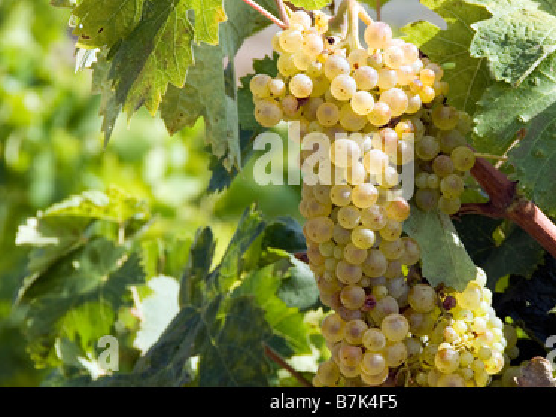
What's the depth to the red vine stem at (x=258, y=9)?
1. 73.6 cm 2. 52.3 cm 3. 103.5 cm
1.
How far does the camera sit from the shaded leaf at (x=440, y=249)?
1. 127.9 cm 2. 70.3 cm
2.
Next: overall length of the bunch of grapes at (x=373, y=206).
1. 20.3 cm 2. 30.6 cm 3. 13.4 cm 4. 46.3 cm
1.
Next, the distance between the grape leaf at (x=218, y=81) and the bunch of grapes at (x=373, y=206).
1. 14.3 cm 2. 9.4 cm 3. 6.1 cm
1.
